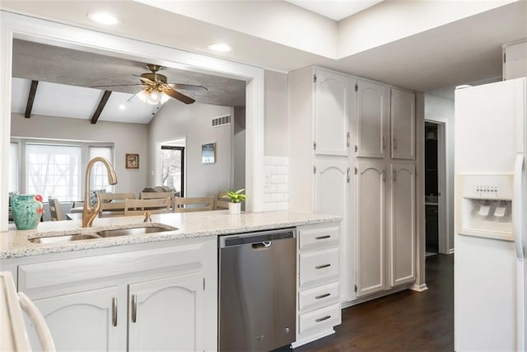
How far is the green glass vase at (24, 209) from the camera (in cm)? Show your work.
Opposite edges: (26, 194), (26, 230)
True span ≈ 20.6 cm
Span in the image = 230 - 194 = 36 px
Focal length ≈ 360 px
Depth = focal length · true span / span in the image = 360 · 20.6 / 36 = 206.0 cm
